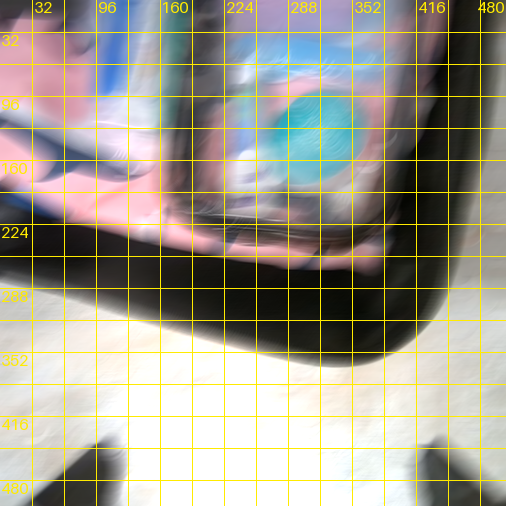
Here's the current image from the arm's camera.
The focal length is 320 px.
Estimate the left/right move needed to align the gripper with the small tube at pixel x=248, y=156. 0.5 centimeters left
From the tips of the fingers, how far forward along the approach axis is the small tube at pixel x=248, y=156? 17.0 centimeters
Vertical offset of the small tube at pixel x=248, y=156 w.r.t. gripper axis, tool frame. 6.0 centimeters up
